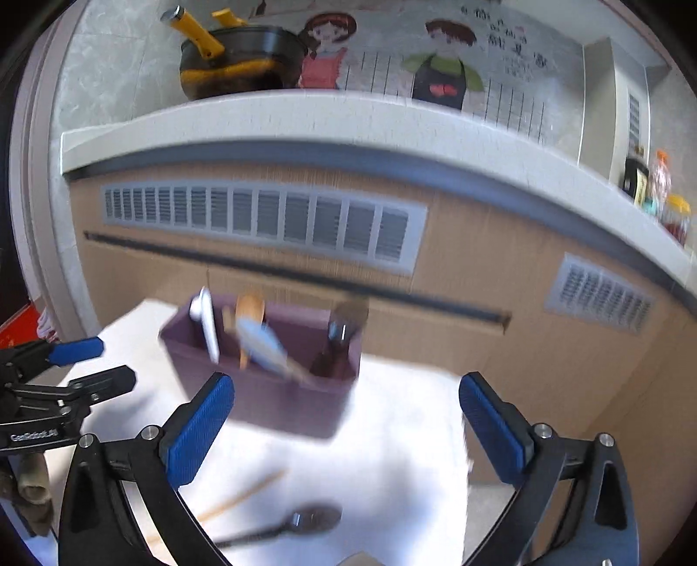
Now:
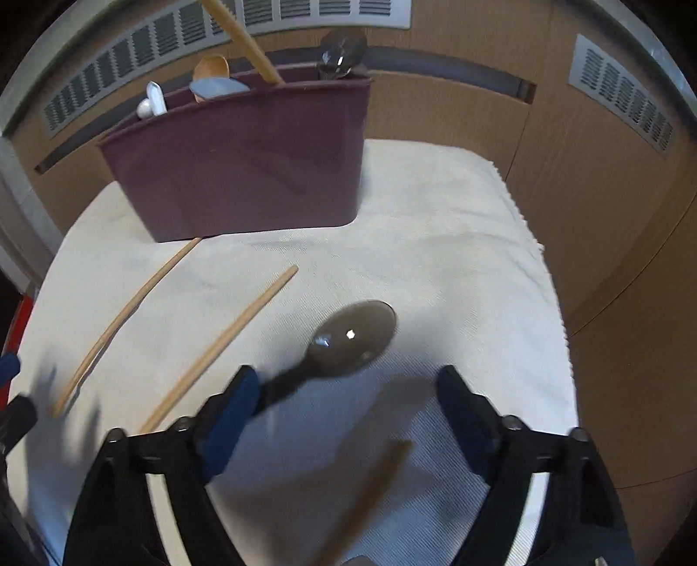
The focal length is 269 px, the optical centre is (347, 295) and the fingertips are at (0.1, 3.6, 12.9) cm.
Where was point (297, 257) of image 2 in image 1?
[291, 461]
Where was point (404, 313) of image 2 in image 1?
[352, 509]
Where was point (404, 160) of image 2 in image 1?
[384, 388]
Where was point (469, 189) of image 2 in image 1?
[425, 421]
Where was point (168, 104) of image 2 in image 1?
[216, 324]
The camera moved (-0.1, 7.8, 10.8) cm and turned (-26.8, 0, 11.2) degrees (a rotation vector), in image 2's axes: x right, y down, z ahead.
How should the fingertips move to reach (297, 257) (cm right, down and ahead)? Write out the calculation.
In image 1: (291, 461)
Lens distortion: too large to triangulate
Estimated depth: about 17.4 cm
Right of the camera: about -3.3 cm
Down from the camera: about -2.6 cm
From the fingertips = (right, down, depth) - fingertips = (-3.3, -2.6, 17.4) - (0.1, 3.6, 12.9) = (-3.4, -6.2, 4.5) cm
Would the fingertips close on that exact spot? no
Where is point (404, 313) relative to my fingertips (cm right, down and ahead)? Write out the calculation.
In image 1: (352, 509)
Lens distortion: too large to triangulate
Estimated depth: about 14.9 cm
Right of the camera = (x - centre x) * depth / focal length = (404 - 347) * 14.9 / 269 = 3.2 cm
Down from the camera = (y - centre y) * depth / focal length = (313 - 295) * 14.9 / 269 = 1.0 cm
From the fingertips = (right, down, depth) - fingertips = (3.2, 1.0, 14.9) - (0.1, 3.6, 12.9) = (3.1, -2.6, 2.0) cm
Would the fingertips close on that exact spot? no
